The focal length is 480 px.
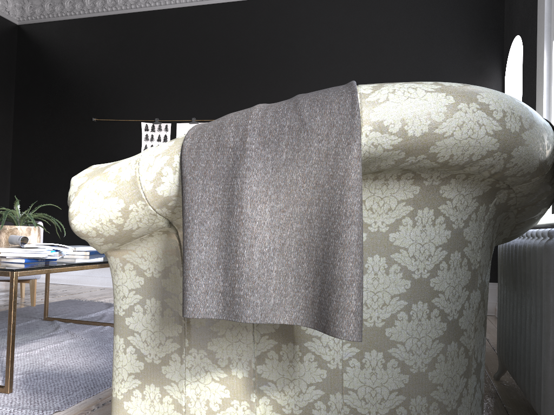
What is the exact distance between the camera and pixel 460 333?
4.21ft

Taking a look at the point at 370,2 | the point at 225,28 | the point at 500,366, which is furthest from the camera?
the point at 225,28

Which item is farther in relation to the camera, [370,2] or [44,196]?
[44,196]

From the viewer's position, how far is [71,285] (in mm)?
6132

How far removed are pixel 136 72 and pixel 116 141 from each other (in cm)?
91

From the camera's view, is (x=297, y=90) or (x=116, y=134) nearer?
(x=297, y=90)

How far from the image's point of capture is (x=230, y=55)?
5746 millimetres

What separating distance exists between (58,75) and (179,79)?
182 cm

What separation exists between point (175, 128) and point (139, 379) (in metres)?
4.91

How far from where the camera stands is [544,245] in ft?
5.65

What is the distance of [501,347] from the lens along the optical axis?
8.31 ft

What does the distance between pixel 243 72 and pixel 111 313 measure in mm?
3135

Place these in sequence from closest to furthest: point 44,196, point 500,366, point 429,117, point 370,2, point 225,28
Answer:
1. point 429,117
2. point 500,366
3. point 370,2
4. point 225,28
5. point 44,196

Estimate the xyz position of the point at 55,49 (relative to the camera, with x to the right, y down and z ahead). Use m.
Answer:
(-2.98, -2.25, 6.45)

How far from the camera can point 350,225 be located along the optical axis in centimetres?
96

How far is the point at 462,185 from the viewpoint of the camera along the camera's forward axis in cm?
121

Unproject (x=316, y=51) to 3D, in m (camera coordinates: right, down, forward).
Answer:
(0.45, -1.89, 5.46)

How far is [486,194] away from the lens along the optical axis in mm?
1295

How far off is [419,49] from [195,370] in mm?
4780

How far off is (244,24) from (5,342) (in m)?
4.30

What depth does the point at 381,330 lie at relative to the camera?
3.91 feet

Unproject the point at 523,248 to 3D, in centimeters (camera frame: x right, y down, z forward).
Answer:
(106, 14, 205)
